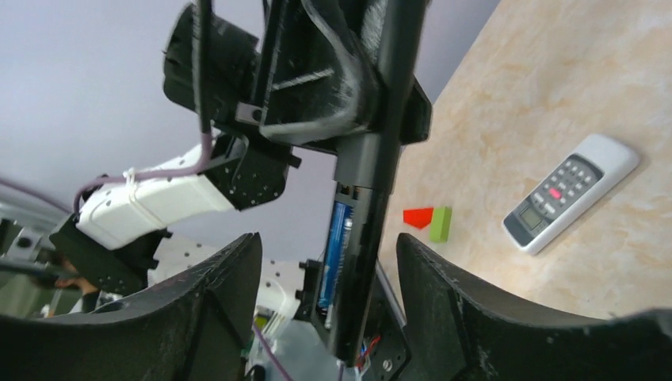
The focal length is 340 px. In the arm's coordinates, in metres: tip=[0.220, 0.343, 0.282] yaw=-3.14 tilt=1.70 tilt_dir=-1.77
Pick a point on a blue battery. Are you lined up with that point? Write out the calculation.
Blue battery: pixel (338, 252)
Going straight down, the gripper lands: below the image
Offset right in the image ~ 0.012 m
Offset up in the image ~ -0.018 m (measured in the arm's xy plane; from this camera angle, the point appears above the landing spot)
Image right, in the arm's axes = (cos(yaw), sin(yaw)) = (cos(-3.14), sin(-3.14)) = (-1.000, -0.002)
Image up, in the arm's axes = (-sin(yaw), cos(yaw)) = (0.002, -1.000)
Move = offset right * image right + offset up * image up = 0.012 * (-1.000, -0.002) + (-0.018) * (0.002, -1.000) = (-0.012, 0.018) m
Target = tip + move = (0.220, 0.343) + (-0.012, 0.018) = (0.208, 0.361) m
Distance to move = sqrt((-0.012)**2 + 0.018**2) = 0.022 m
Lined up (within 0.02 m)? 0.022 >= 0.02, so no
